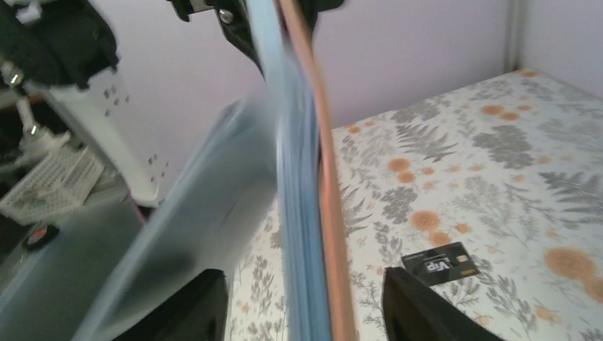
Tell me: the spot at (510, 150) or the spot at (355, 122), which is nearer the camera?
The spot at (510, 150)
Find the distance between the spot at (478, 292) and the camera. Use cm.
37.1 centimeters
Looking at this photo, what's the depth of the spot at (585, 170), in cm?
45.7 centimeters
Could you tell me how far apart the spot at (355, 122) and the spot at (478, 292) really are, in cm?
47.4 centimeters
